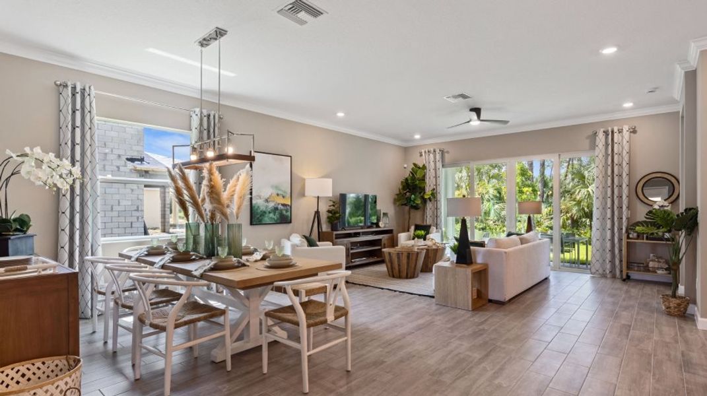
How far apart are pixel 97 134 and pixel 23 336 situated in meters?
3.44

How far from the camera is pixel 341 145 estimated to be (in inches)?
292

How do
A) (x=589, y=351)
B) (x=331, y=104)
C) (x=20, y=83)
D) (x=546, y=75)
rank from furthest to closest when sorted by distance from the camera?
(x=331, y=104) → (x=546, y=75) → (x=20, y=83) → (x=589, y=351)

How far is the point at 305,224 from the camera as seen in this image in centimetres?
662

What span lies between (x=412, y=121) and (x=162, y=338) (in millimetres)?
5338

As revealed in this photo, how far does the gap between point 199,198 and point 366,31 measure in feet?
6.87

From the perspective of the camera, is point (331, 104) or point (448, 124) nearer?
point (331, 104)

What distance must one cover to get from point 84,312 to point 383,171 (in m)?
6.02

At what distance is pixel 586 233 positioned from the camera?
6.70 meters

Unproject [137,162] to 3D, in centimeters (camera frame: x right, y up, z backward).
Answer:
(-271, 45, -467)

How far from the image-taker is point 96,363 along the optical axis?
9.48 feet

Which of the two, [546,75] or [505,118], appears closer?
[546,75]

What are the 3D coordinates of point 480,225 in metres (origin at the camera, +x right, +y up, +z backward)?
(2.74, -0.59, -8.03)

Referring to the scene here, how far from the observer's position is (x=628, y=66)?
4199 millimetres

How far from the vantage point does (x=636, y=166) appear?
6137 millimetres

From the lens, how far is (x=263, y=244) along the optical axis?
19.2ft

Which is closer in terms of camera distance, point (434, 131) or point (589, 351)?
point (589, 351)

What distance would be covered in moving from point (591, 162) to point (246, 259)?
630cm

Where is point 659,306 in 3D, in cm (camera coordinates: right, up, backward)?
(363, -129, -441)

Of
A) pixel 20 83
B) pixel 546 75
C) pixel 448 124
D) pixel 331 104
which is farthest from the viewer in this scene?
pixel 448 124

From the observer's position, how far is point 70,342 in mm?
1686

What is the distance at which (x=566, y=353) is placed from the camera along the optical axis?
3.07 m

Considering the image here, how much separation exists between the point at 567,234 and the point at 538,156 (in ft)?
5.14
